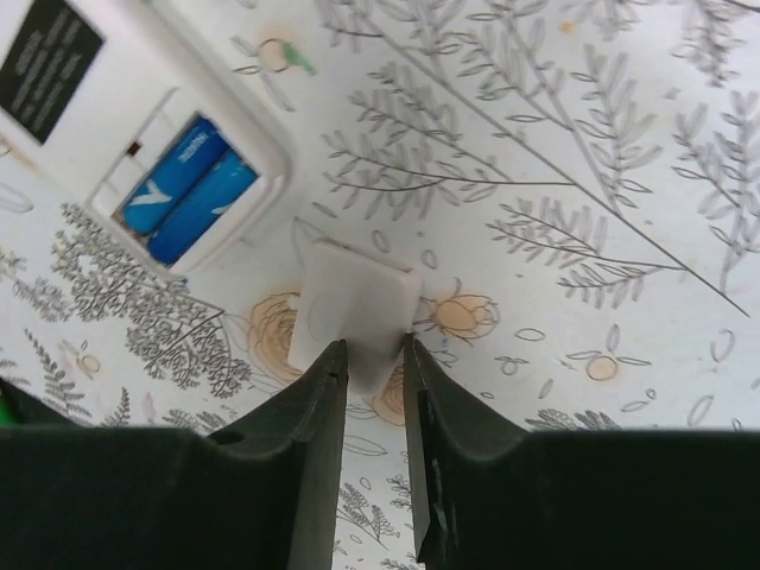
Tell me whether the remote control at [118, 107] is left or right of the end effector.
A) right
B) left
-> B
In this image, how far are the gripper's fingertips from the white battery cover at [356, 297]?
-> 0.018 m.
